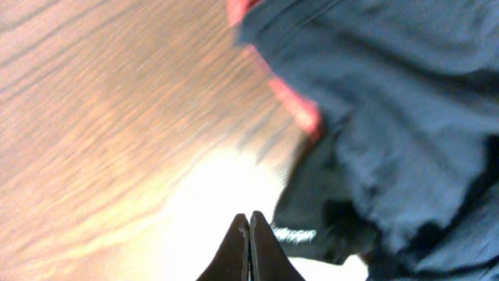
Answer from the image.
Up or down relative to the camera picture to get the arm pointing at the navy garment seen at (392, 61)? Answer: Shift up.
Looking at the image, how far left or right of the fingertips is the navy garment seen at (392, 61)? Answer: About 124 mm right, I think.
what's the forward distance to the navy garment seen at (392, 61) from the fingertips along the approach axis Answer: Approx. 153 mm.
